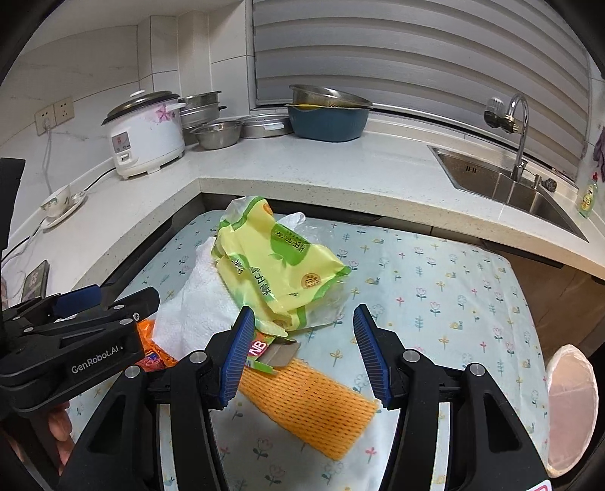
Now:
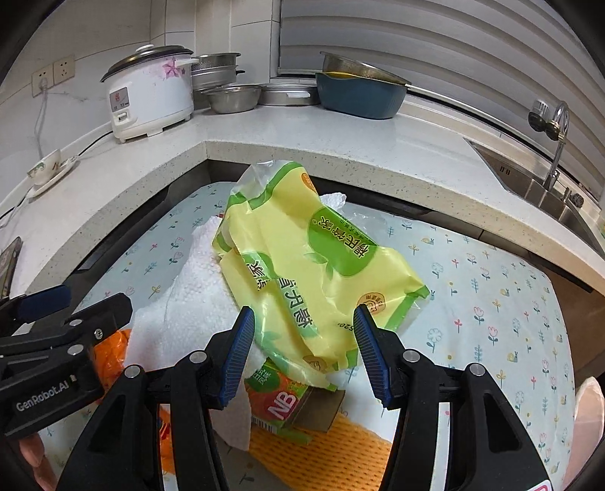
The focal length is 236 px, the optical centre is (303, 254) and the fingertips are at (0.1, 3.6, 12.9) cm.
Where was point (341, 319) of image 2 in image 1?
[291, 292]
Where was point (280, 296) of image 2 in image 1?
[252, 278]
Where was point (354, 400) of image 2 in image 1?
[305, 346]
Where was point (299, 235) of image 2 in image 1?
[264, 242]
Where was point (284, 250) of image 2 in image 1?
[255, 252]
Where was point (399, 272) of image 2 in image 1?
[326, 258]
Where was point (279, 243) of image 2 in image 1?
[251, 248]
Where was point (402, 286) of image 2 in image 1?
[331, 268]
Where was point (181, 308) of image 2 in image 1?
[193, 296]
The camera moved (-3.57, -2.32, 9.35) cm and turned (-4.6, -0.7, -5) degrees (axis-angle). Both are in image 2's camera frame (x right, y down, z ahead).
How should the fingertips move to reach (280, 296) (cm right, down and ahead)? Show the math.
In image 1: (252, 278)
Lens distortion: small
Without the rotation = (252, 278) rotated by (4.6, 0.7, 5) degrees = (254, 255)
Disparity in y = 255 − 296 = -41 px
Pixels from centre = 255 − 254 = 1 px
Depth = (focal length × move down − pixels from centre × move ahead) ÷ disparity = (236 × (-2.32) − 1 × 9.35) ÷ (-41) = (-547.52 − 9.35) ÷ (-41) = -556.87 ÷ (-41) = 13.6 cm
Right of the camera = (x − centre x) × depth ÷ focal length = (280 − 303) × 13.6 ÷ 236 = -1.3 cm
Down from the camera = (y − centre y) × depth ÷ focal length = (296 − 254) × 13.6 ÷ 236 = 2.4 cm
From the fingertips = (right, down, depth) − fingertips = (-1.3, 2.4, 13.6) − (0.1, 3.6, 12.9) = (-1.4, -1.2, 0.7) cm
Between the fingers? maybe
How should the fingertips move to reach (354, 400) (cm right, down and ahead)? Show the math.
In image 1: (305, 346)
Lens distortion: too large to triangulate
Depth by eye ≈ 15.5 cm
Right of the camera ≈ 3.9 cm
Down from the camera ≈ 11.4 cm
From the fingertips = (right, down, depth) − fingertips = (3.9, 11.4, 15.5) − (0.1, 3.6, 12.9) = (3.8, 7.8, 2.6) cm
Between the fingers? no
